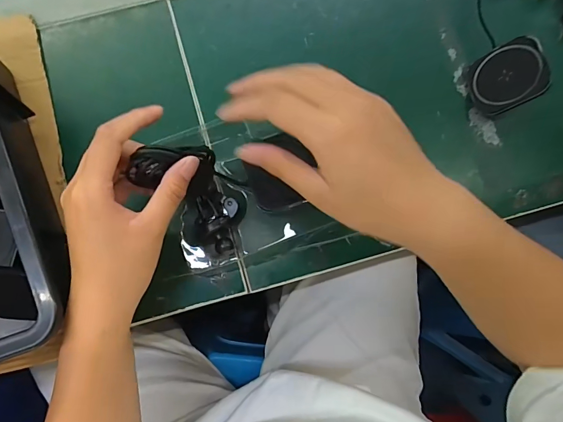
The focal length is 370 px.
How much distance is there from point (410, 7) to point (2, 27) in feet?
1.313

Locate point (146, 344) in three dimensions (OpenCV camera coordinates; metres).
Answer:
(-0.207, 0.204, 0.525)

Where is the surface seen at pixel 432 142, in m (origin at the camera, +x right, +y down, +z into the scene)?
(0.147, -0.065, 0.384)

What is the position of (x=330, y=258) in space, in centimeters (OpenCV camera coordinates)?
(4.5, 4.7, 35.0)

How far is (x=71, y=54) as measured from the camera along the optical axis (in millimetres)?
354

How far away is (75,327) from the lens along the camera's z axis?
235 mm

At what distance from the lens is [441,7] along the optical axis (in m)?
0.407

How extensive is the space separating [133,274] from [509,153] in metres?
0.375

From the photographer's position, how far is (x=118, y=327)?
0.775 ft

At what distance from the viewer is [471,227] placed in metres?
0.219

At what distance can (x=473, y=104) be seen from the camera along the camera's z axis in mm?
387

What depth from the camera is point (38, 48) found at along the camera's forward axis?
0.349m

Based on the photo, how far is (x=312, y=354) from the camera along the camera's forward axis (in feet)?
1.504

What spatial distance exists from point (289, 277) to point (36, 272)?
0.206 metres

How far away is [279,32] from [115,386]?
13.99 inches

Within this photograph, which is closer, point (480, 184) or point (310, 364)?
point (480, 184)

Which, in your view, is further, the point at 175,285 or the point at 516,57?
the point at 516,57

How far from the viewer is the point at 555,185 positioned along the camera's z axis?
38.9 centimetres

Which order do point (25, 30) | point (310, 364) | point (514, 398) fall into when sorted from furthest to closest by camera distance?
point (310, 364) → point (25, 30) → point (514, 398)

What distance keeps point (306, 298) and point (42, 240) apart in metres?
0.328

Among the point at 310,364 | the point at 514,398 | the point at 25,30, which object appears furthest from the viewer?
the point at 310,364

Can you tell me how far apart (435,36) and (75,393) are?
0.458 m

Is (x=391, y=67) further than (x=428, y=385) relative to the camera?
No
